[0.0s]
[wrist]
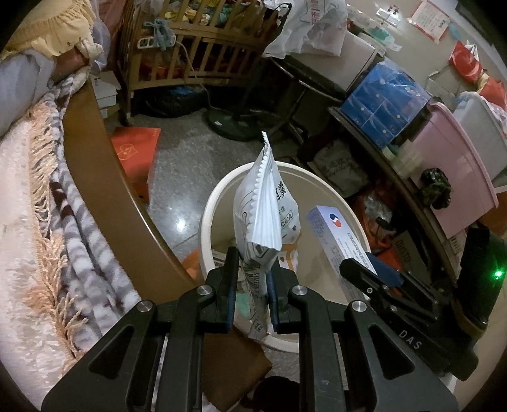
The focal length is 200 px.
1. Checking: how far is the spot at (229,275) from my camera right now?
Relative to the camera, the spot at (229,275) sits at a depth of 8.7 cm.
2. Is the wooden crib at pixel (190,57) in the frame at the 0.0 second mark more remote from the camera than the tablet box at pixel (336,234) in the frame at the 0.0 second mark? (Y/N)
Y.
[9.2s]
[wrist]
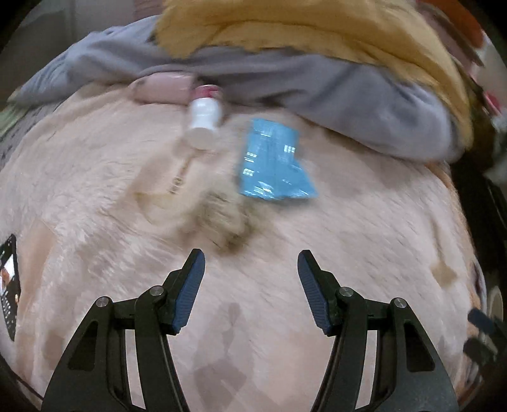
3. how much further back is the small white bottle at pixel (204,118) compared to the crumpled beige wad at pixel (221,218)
The small white bottle at pixel (204,118) is farther from the camera than the crumpled beige wad at pixel (221,218) by 6.8 cm.
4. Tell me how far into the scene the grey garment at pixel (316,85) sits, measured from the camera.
The photo places the grey garment at pixel (316,85) at a depth of 22.9 cm.
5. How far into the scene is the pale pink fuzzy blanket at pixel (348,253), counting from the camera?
Along the camera's viewing axis, the pale pink fuzzy blanket at pixel (348,253) is 18.5 cm out.
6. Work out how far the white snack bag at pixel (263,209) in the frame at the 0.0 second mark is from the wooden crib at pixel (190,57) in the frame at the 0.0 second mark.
The direct distance between the white snack bag at pixel (263,209) in the frame at the 0.0 second mark and the wooden crib at pixel (190,57) in the frame at the 0.0 second mark works out to 100.0 cm.
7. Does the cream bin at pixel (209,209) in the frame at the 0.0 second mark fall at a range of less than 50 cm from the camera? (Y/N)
Y.
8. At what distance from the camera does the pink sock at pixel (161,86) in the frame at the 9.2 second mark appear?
The pink sock at pixel (161,86) in the frame at the 9.2 second mark appears at a camera distance of 26.9 cm.
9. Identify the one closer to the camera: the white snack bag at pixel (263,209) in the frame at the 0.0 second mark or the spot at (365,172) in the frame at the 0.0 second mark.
Of the white snack bag at pixel (263,209) in the frame at the 0.0 second mark and the spot at (365,172) in the frame at the 0.0 second mark, the lower depth value goes to the white snack bag at pixel (263,209) in the frame at the 0.0 second mark.
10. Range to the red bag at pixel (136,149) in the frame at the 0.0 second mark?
The estimated depth of the red bag at pixel (136,149) in the frame at the 0.0 second mark from the camera is 62.2 cm.
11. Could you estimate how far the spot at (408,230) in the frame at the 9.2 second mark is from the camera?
The camera sees the spot at (408,230) in the frame at the 9.2 second mark at a depth of 19.7 cm.
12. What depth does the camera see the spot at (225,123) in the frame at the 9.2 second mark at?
The depth of the spot at (225,123) in the frame at the 9.2 second mark is 26.5 cm.
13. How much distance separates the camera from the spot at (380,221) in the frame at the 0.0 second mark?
In camera coordinates, the spot at (380,221) in the frame at the 0.0 second mark has a depth of 78.8 cm.
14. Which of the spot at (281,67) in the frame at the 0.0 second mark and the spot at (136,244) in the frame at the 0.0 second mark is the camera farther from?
Between the spot at (281,67) in the frame at the 0.0 second mark and the spot at (136,244) in the frame at the 0.0 second mark, the more distant from the lens is the spot at (281,67) in the frame at the 0.0 second mark.
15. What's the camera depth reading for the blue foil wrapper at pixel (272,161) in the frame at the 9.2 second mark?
Looking through the camera, the blue foil wrapper at pixel (272,161) in the frame at the 9.2 second mark is about 19.6 cm away.
